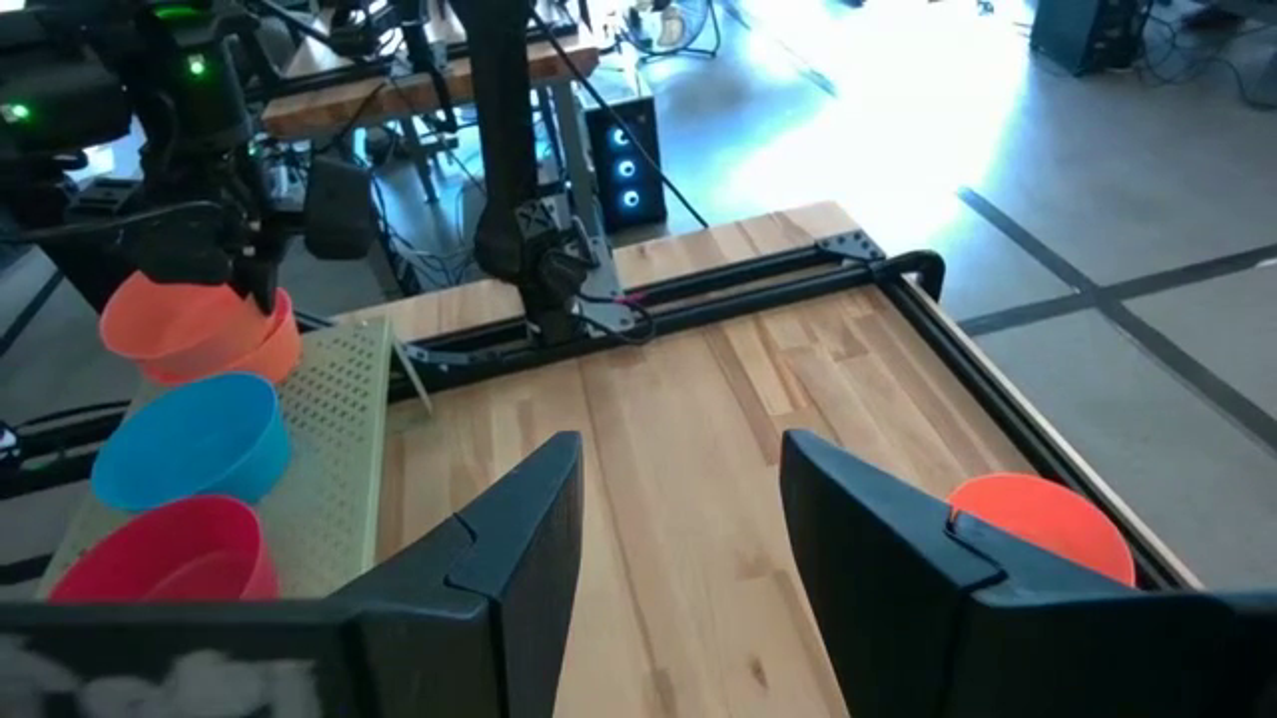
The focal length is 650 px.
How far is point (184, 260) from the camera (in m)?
0.378
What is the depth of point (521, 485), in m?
0.084
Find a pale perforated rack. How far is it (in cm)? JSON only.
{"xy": [316, 509], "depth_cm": 43.3}
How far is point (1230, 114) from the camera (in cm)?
253.3
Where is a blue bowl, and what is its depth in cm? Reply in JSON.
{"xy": [202, 445], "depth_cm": 47.9}
